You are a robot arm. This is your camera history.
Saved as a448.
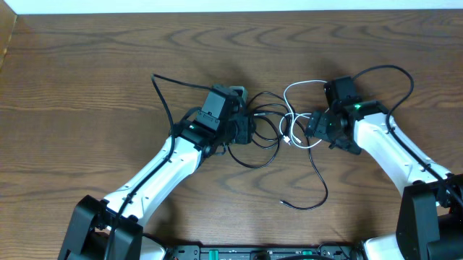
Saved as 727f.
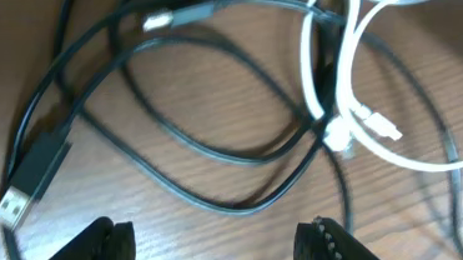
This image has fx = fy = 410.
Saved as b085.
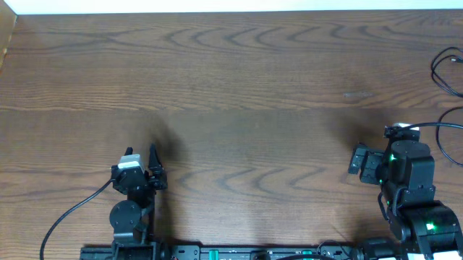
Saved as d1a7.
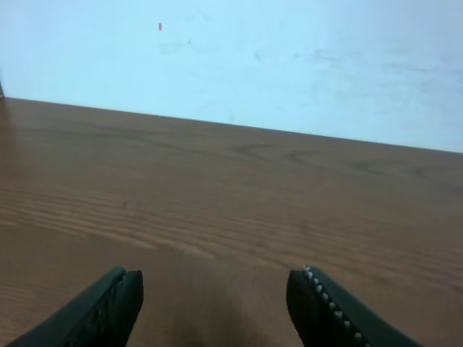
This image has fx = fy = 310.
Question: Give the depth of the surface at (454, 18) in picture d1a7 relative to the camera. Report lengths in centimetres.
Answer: Depth: 50.0cm.

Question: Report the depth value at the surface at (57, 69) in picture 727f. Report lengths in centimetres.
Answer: It's roughly 17.3cm from the lens.

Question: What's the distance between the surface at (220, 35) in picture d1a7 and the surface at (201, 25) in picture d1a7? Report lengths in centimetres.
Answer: That's roughly 3.8cm.

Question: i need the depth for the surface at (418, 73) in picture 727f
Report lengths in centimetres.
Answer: Its depth is about 26.9cm.

